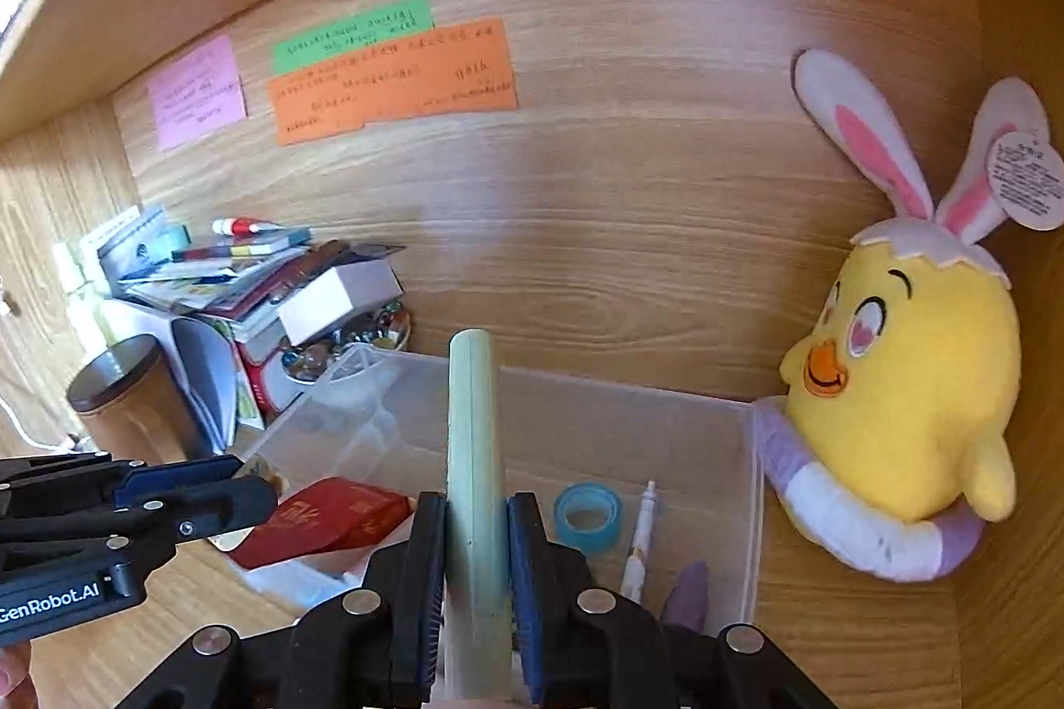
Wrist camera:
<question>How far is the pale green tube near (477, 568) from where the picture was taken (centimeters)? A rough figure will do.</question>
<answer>11cm.</answer>
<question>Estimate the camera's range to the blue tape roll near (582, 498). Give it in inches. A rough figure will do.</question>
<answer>10in.</answer>
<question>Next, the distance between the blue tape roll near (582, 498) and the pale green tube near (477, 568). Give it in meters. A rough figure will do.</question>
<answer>0.17m.</answer>
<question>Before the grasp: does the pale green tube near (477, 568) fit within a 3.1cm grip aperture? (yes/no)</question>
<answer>Yes.</answer>
